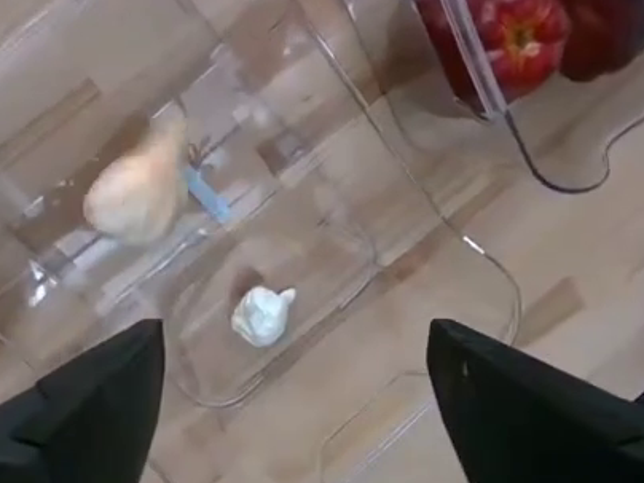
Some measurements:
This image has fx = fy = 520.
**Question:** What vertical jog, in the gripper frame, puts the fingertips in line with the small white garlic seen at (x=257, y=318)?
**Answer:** down: 2.9 inches

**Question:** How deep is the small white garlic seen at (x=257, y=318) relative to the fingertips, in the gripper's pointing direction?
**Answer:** 6.3 inches

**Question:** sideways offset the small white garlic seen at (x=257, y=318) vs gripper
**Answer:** left: 0.4 inches

